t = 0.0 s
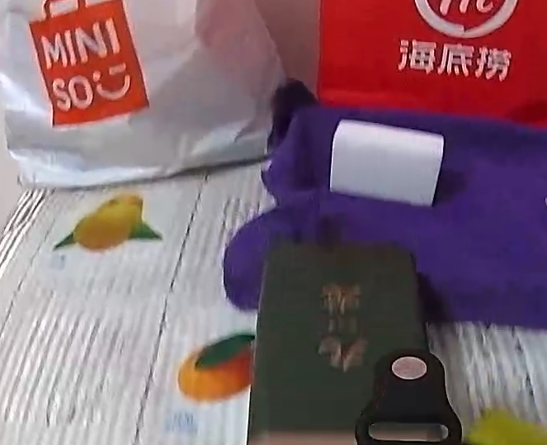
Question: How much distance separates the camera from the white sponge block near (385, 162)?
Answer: The depth is 370 millimetres.

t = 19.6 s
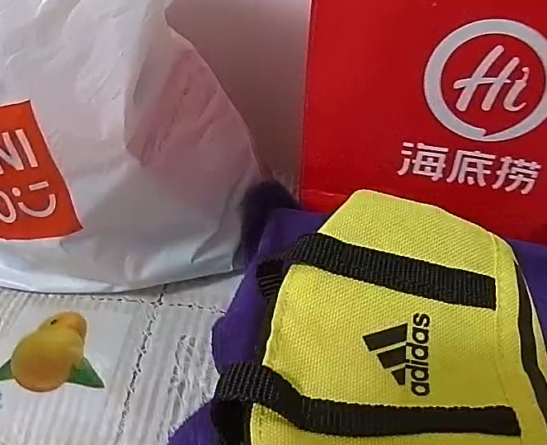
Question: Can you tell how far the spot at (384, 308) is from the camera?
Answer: 121 millimetres from the camera.

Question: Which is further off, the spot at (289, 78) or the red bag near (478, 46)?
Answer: The spot at (289, 78) is further away.

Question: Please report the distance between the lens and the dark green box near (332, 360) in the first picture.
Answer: 206 millimetres.

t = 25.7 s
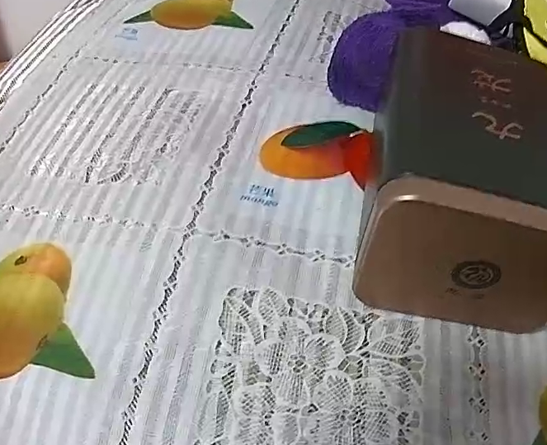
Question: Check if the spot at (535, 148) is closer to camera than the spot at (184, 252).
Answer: Yes

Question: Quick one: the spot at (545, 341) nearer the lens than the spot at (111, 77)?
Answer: Yes

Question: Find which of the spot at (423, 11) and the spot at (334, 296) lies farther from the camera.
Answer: It would be the spot at (423, 11).

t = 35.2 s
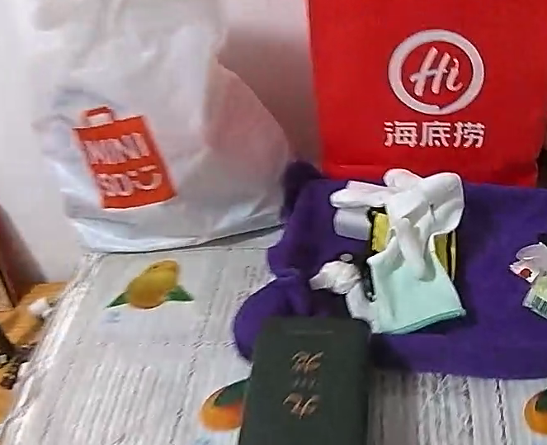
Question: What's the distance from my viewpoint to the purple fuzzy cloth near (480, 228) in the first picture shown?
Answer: 360 millimetres or so.

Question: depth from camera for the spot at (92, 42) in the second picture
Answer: Approximately 221 millimetres.

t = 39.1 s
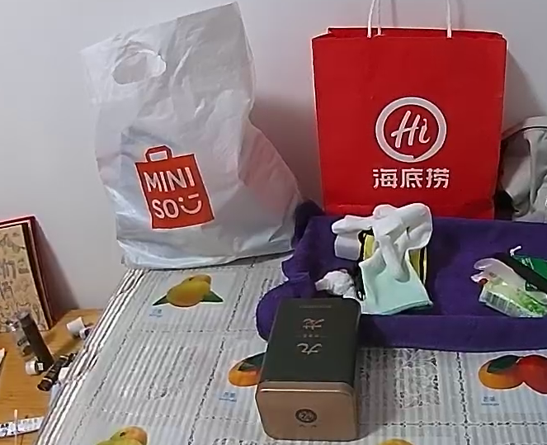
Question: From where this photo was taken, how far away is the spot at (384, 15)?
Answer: I'd estimate 657 millimetres.

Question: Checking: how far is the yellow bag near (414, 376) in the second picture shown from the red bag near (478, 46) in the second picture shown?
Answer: About 235 millimetres.

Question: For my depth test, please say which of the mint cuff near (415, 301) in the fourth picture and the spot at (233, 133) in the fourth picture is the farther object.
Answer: The more distant is the spot at (233, 133) in the fourth picture.

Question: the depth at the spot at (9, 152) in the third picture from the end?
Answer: Somewhere near 250 millimetres.

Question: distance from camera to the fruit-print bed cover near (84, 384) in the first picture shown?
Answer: Looks like 280 millimetres.

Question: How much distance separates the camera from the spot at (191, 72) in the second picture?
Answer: About 287 millimetres.

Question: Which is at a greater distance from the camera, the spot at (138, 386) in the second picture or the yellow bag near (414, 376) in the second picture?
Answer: That would be the spot at (138, 386) in the second picture.

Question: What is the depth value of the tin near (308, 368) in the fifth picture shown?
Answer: 396 millimetres.

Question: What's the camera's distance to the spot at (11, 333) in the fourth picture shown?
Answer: I'd estimate 746 millimetres.

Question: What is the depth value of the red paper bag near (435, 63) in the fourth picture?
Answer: The depth is 433 millimetres.

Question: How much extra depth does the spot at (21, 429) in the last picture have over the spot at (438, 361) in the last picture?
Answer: I'd say 222 millimetres.

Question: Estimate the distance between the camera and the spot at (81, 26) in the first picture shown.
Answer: That's 315 millimetres.

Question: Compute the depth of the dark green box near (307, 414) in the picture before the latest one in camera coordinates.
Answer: The camera is 285 millimetres from the dark green box near (307, 414) in the picture before the latest one.

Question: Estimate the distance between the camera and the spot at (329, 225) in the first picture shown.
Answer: That's 358 millimetres.

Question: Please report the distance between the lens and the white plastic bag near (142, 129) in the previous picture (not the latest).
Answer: Roughly 418 millimetres from the viewpoint.

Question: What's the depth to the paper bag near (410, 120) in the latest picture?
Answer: That's 595 millimetres.

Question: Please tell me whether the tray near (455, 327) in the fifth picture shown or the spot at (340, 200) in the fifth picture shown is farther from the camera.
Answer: The more distant is the spot at (340, 200) in the fifth picture shown.

